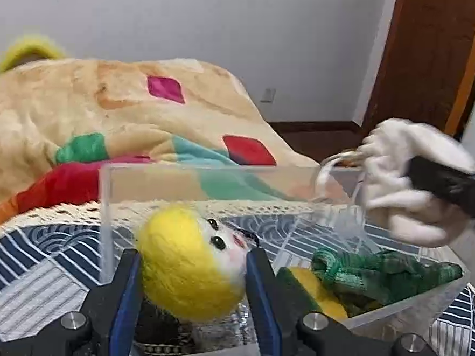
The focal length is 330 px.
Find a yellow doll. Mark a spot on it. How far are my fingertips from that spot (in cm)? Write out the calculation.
Where the fingertips would meet: pixel (196, 262), depth ~ 13.1 cm
Yellow doll: pixel (190, 264), depth ~ 11.1 cm
Forward = object depth - fingertip depth = 11.1 - 13.1 = -2.0 cm
Right of the fingertips ~ -0.2 cm
Down from the fingertips ~ -0.4 cm
Straight-line distance = sqrt(forward**2 + right**2 + down**2) = sqrt((-2.0)**2 + (-0.2)**2 + (-0.4)**2) = 2.0 cm
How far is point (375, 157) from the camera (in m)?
0.165
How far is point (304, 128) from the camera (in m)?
2.119
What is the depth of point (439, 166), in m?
0.136
